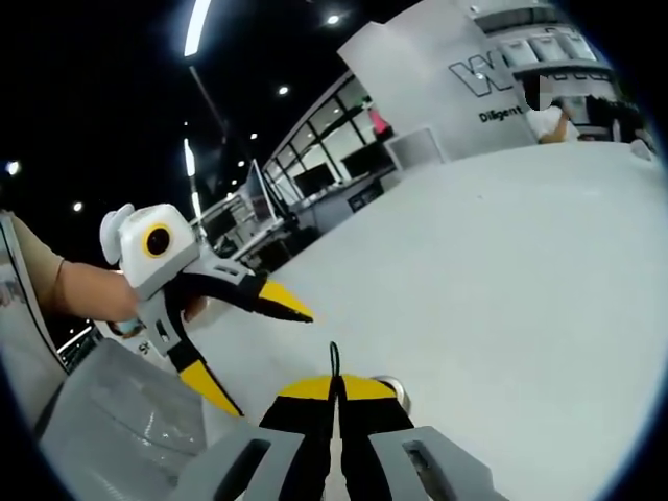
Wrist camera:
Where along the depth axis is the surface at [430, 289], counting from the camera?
~23.0 cm
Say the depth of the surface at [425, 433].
~4.7 cm
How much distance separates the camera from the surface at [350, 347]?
~21.7 cm
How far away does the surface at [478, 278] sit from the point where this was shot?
~20.0 cm
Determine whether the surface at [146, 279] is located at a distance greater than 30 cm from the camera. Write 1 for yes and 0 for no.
0
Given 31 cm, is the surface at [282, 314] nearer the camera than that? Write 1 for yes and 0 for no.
1
